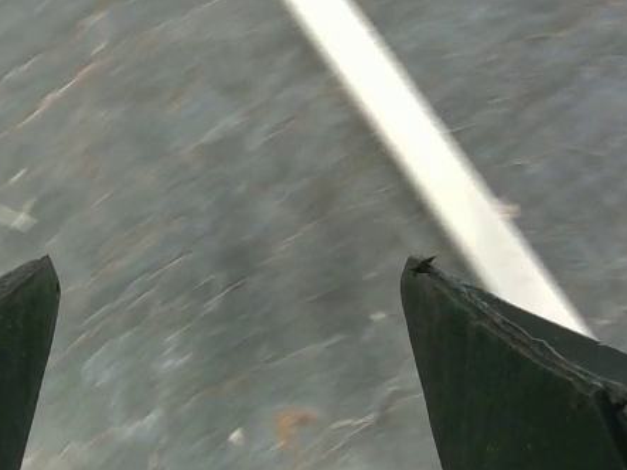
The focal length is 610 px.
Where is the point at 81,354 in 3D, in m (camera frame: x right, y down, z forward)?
(-0.094, 0.048, 0.239)

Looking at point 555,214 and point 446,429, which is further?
point 555,214

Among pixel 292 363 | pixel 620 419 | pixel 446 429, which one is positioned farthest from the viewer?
pixel 292 363

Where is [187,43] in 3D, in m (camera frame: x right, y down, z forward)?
(-0.058, -0.088, 0.271)

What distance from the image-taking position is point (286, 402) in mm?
242

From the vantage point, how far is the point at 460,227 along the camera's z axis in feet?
0.84

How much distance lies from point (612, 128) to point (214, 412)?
8.13 inches

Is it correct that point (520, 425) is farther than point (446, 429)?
No

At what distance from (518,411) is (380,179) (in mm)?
176

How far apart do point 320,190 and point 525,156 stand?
0.09 meters

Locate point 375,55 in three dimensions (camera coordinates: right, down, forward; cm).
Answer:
(2.6, -7.8, 26.7)

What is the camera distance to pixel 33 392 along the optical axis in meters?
0.13

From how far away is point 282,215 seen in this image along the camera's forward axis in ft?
0.85

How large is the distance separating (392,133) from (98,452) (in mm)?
175

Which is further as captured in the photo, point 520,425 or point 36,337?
point 36,337

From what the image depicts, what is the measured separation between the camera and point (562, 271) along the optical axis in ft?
0.86

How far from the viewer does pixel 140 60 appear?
0.27 m

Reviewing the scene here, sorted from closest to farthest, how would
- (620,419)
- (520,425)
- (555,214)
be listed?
(620,419), (520,425), (555,214)

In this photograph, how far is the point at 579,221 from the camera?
0.881 feet

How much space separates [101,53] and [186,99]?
1.84 inches

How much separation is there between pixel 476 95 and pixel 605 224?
75 mm

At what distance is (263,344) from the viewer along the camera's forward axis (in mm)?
246

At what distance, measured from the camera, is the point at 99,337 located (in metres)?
0.24
